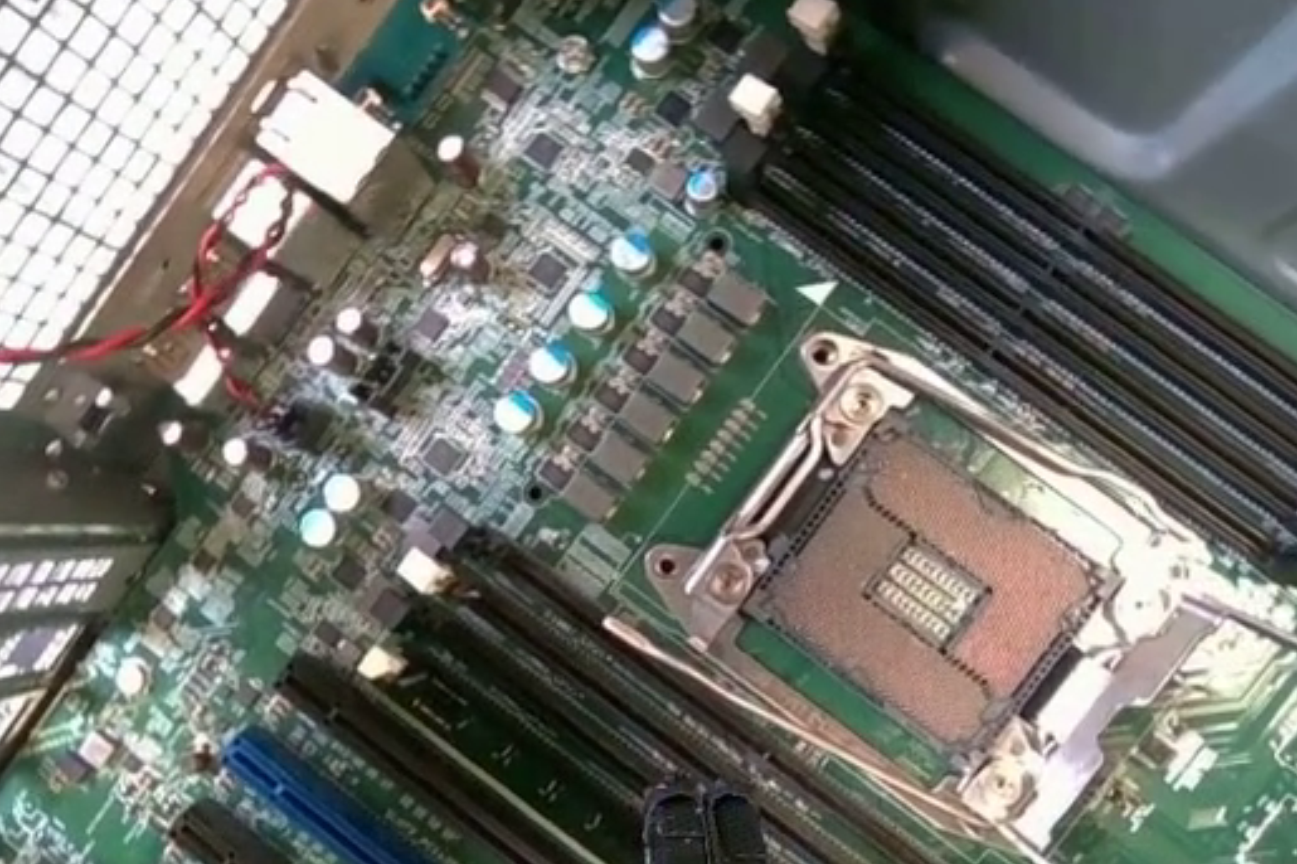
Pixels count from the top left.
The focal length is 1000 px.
To grasp the square processor socket, the gripper must open about 0.06 m.
A straight line from the green motherboard near [1242, 797] to the square processor socket near [917, 583] would be 0.08 m long.
Seen from the camera, the green motherboard lies at a depth of 0.20 m.
The scene depth at the square processor socket is 0.21 m.
